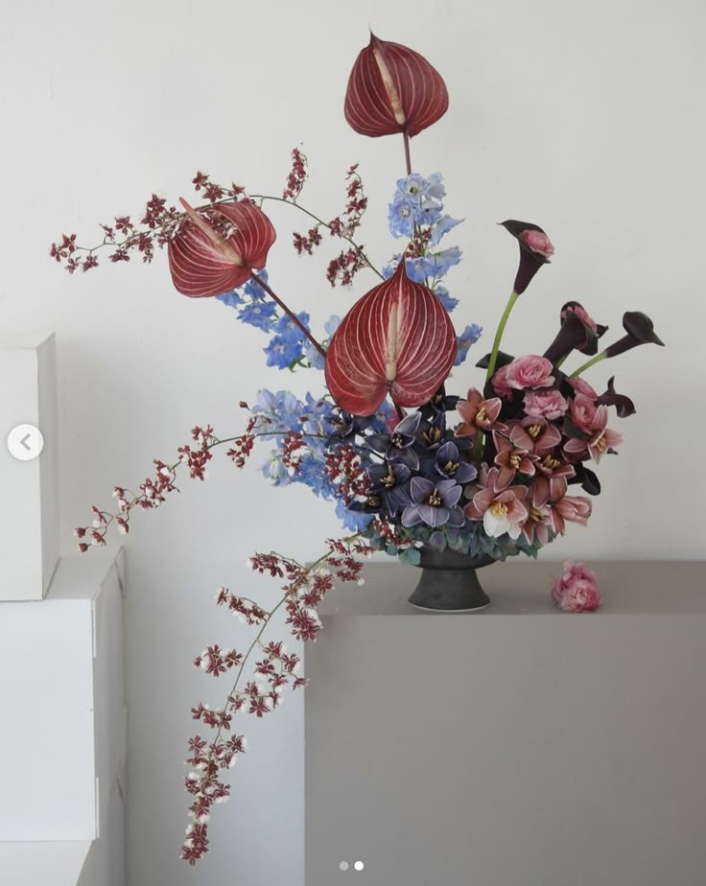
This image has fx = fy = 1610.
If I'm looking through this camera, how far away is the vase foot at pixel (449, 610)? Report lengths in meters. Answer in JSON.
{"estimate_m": 1.71}
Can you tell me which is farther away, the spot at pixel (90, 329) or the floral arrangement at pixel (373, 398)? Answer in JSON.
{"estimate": "spot at pixel (90, 329)"}
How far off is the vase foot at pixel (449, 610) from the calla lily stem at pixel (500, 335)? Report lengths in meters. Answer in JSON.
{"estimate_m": 0.30}
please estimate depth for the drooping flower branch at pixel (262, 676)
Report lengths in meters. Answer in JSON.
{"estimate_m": 1.61}
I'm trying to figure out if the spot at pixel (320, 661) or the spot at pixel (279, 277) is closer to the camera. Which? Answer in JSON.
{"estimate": "spot at pixel (320, 661)"}
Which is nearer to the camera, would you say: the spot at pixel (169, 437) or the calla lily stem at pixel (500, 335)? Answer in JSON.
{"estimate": "calla lily stem at pixel (500, 335)"}
